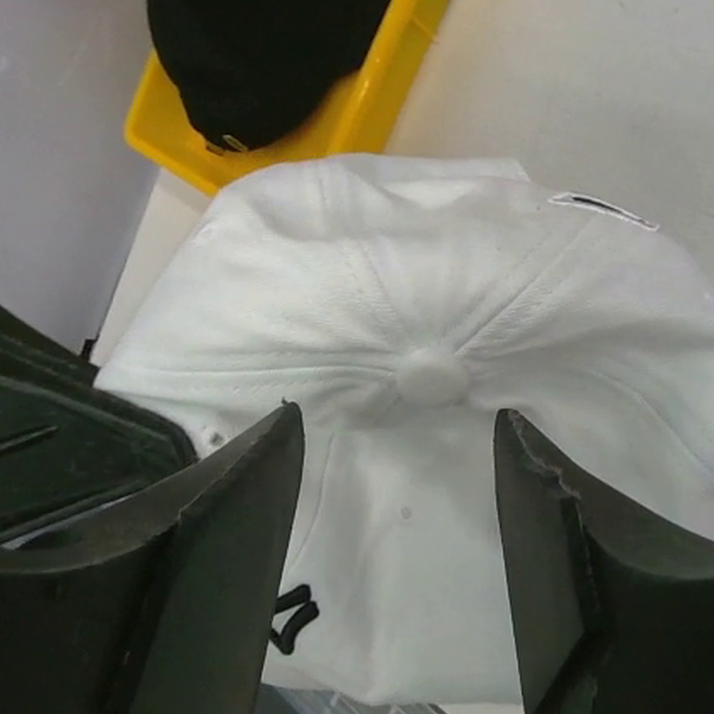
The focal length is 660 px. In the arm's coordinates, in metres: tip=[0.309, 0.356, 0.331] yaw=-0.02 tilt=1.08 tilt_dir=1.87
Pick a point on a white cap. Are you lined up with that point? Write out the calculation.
White cap: pixel (407, 297)
Spot straight below the gripper: (467, 424)
Offset right in the picture ≈ -0.002 m
Offset up in the picture ≈ 0.030 m
Picture right, in the arm's axes = (cos(yaw), sin(yaw)) = (cos(-0.02), sin(-0.02)) = (1.000, -0.020)
Picture up, in the arm's axes = (-sin(yaw), cos(yaw)) = (0.020, 1.000)
Move = offset right × picture right + offset up × picture up = -0.002 × (1.000, -0.020) + 0.030 × (0.020, 1.000) = (-0.001, 0.030) m
Target = tip + move = (0.309, 0.356) + (-0.001, 0.030) = (0.308, 0.386) m
Length of the move = √((-0.001)² + 0.030²) = 0.030 m
Lined up (within 0.02 m)? 0.030 ≥ 0.02, so no
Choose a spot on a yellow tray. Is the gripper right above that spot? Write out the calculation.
Yellow tray: pixel (353, 120)
Spot straight below the gripper: (467, 424)
Offset right in the picture ≈ -0.195 m
Offset up in the picture ≈ 0.216 m
Picture right, in the arm's axes = (cos(yaw), sin(yaw)) = (cos(-0.02), sin(-0.02)) = (1.000, -0.020)
Picture up, in the arm's axes = (-sin(yaw), cos(yaw)) = (0.020, 1.000)
Move = offset right × picture right + offset up × picture up = -0.195 × (1.000, -0.020) + 0.216 × (0.020, 1.000) = (-0.191, 0.220) m
Target = tip + move = (0.309, 0.356) + (-0.191, 0.220) = (0.118, 0.576) m
Length of the move = √((-0.191)² + 0.220²) = 0.291 m
Lined up (within 0.02 m)? 0.291 ≥ 0.02, so no
